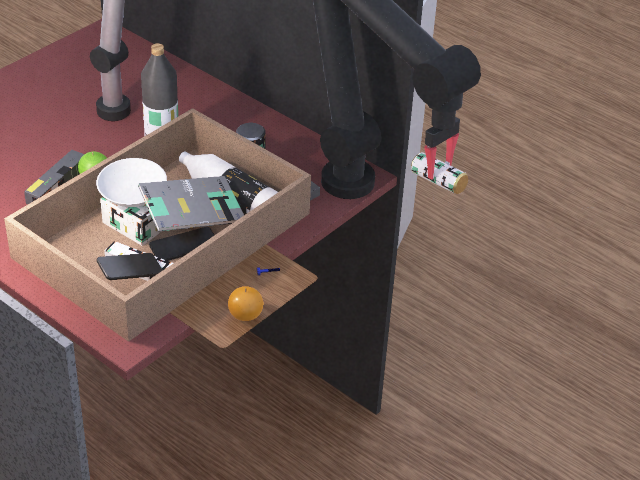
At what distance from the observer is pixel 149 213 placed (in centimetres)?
299.3

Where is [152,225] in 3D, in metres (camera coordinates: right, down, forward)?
(-0.395, -0.034, 3.018)

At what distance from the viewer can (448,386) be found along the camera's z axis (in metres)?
3.95

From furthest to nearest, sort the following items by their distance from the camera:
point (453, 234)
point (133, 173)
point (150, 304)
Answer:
point (453, 234)
point (133, 173)
point (150, 304)

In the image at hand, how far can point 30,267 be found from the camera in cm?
293.0

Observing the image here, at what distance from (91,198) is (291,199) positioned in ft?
1.59

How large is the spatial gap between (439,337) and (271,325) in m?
0.55

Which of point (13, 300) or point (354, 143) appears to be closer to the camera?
point (13, 300)

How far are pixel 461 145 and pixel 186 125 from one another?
1878 mm

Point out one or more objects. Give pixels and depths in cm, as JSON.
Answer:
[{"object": "phone", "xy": [129, 266], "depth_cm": 284.6}, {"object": "can", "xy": [440, 174], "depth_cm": 293.2}]

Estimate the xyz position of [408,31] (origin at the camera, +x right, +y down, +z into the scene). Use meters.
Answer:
(0.194, -0.458, 2.810)

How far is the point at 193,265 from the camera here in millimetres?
2846

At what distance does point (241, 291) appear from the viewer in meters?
2.81

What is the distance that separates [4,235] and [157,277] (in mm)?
486

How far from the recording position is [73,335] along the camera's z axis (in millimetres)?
2803

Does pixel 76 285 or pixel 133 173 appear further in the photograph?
pixel 133 173

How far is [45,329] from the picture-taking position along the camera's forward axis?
2.53 meters

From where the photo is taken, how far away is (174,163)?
326.5 cm
